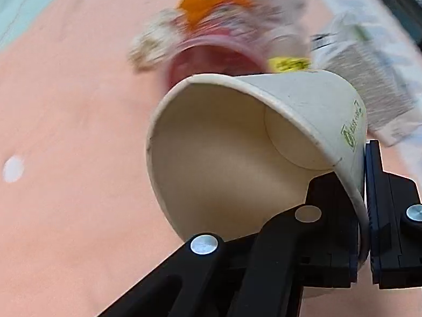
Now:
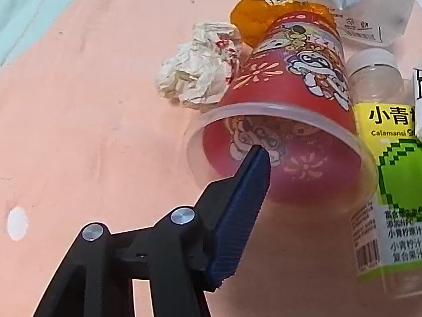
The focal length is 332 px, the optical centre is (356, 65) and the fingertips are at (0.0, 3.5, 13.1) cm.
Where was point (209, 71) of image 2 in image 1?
[168, 39]
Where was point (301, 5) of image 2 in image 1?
out of view
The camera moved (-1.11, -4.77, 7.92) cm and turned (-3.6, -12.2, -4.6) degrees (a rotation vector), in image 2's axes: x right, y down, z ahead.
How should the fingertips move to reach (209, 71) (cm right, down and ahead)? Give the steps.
Match in image 1: (168, 39)
Lens distortion: too large to triangulate
Estimated depth ≈ 16.8 cm
Right of the camera ≈ -8.0 cm
Down from the camera ≈ 0.3 cm
From the fingertips = (right, down, depth) − fingertips = (-8.0, 0.3, 16.8) − (0.0, 3.5, 13.1) = (-8.0, -3.2, 3.7) cm
Between the fingers? no
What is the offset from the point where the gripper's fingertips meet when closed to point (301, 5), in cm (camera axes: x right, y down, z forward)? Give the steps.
Match in image 1: out of view, so can't triangulate
Estimated depth ≈ 22.1 cm
Right of the camera = (x − centre x) × depth / focal length = (301 − 356) × 22.1 / 332 = -3.7 cm
Down from the camera = (y − centre y) × depth / focal length = (5 − 65) × 22.1 / 332 = -4.0 cm
From the fingertips = (right, down, depth) − fingertips = (-3.7, -4.0, 22.1) − (0.0, 3.5, 13.1) = (-3.7, -7.5, 9.0) cm
Between the fingers? no
